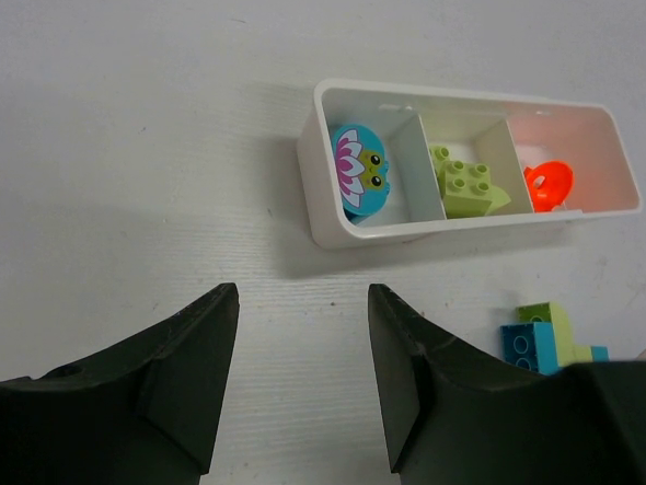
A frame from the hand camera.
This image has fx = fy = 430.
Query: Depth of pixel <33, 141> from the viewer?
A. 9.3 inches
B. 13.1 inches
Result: A
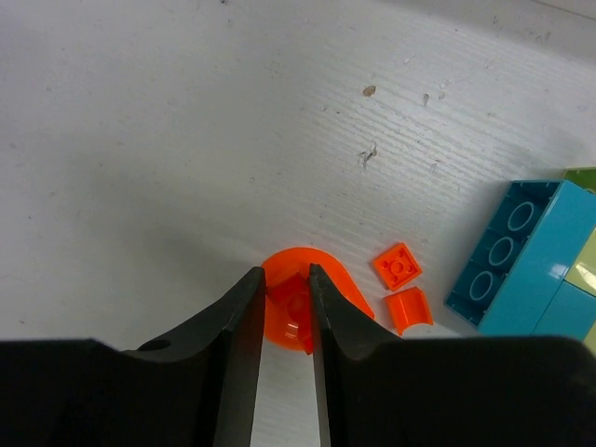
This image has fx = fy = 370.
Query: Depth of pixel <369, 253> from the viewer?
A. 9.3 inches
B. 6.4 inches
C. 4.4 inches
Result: B
